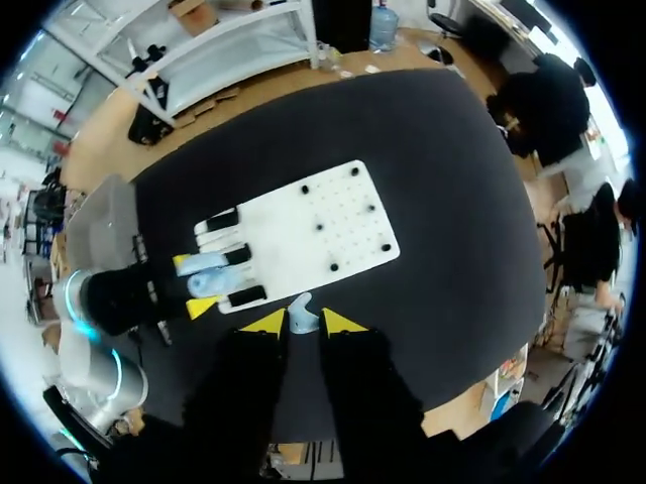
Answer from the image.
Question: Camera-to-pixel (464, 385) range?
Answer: around 26.2 cm

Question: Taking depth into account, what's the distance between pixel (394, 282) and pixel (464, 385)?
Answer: around 30.1 cm

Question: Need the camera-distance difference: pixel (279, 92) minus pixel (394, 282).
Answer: around 85.7 cm

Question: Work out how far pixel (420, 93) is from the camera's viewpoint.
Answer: around 32.2 cm

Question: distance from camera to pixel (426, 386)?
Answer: around 27.3 cm

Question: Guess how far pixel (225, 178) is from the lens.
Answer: around 33.7 cm

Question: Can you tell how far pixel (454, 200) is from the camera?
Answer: around 29.9 cm

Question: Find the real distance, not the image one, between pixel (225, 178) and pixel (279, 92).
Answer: around 117.0 cm

